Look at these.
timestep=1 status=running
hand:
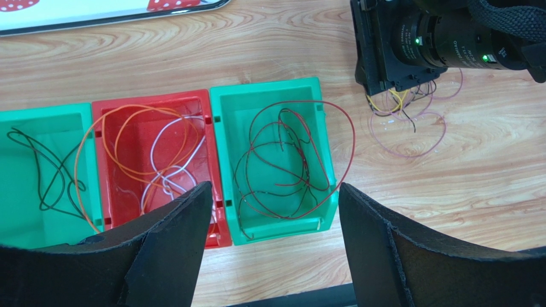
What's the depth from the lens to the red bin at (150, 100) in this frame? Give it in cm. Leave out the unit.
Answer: 28.7
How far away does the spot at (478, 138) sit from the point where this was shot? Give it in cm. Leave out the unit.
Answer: 40.3
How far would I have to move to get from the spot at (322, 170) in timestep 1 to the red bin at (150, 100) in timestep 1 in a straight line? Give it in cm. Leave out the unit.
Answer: 19.8
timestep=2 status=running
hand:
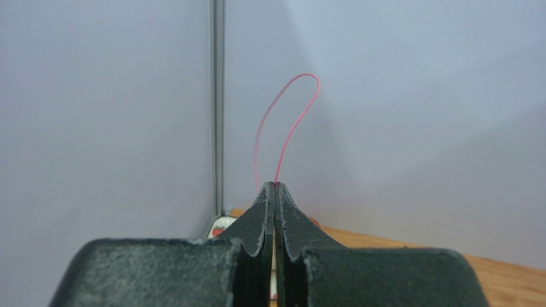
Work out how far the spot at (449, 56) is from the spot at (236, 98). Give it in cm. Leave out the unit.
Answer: 54.0
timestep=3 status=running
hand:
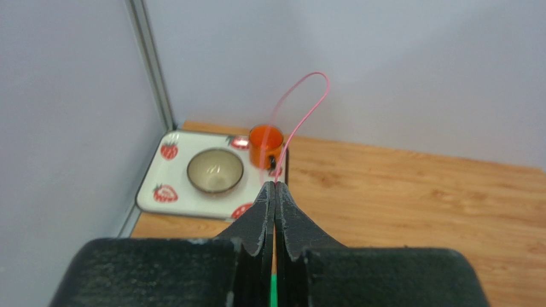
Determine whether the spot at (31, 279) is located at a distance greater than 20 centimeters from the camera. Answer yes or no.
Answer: yes
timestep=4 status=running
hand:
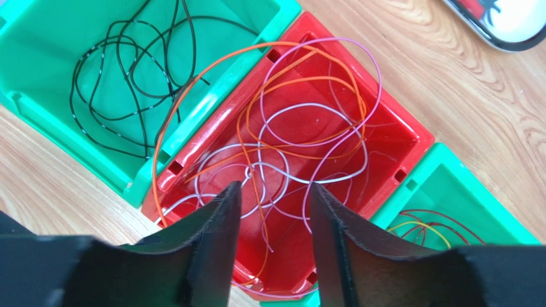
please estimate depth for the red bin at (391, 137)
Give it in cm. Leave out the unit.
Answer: 20.2
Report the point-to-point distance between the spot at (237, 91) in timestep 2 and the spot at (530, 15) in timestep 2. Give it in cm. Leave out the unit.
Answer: 68.0
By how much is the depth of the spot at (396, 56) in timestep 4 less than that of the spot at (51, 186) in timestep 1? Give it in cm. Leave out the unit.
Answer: 8.7
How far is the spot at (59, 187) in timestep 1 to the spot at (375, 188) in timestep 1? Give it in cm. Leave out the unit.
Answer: 41.2
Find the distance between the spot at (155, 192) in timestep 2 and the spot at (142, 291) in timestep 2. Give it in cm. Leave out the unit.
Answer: 57.8
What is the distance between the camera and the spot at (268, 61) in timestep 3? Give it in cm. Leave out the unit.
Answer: 66.6
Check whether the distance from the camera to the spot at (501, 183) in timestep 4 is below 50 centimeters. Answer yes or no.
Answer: yes
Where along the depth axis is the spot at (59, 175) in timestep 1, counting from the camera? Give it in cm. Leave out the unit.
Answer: 34.6
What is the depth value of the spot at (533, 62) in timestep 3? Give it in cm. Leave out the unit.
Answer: 60.3
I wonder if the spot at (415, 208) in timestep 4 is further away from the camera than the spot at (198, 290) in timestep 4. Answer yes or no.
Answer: yes
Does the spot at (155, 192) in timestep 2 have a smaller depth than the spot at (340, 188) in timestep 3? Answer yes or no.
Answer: yes
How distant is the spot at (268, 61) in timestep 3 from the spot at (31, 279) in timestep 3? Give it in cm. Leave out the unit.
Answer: 60.4
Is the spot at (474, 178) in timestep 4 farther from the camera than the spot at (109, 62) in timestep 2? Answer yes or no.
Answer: no
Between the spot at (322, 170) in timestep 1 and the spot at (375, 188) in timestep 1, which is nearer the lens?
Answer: spot at (322, 170) in timestep 1
